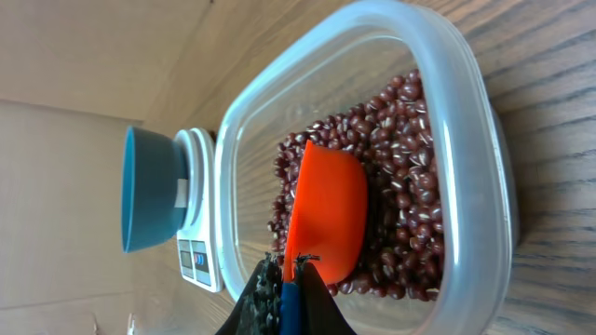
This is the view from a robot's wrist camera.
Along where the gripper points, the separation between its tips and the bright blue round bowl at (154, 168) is 24.1 cm.
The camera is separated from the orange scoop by 11.7 cm.
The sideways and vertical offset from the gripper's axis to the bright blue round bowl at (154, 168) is 16.4 cm to the left and 7.5 cm down.
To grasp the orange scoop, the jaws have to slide right.
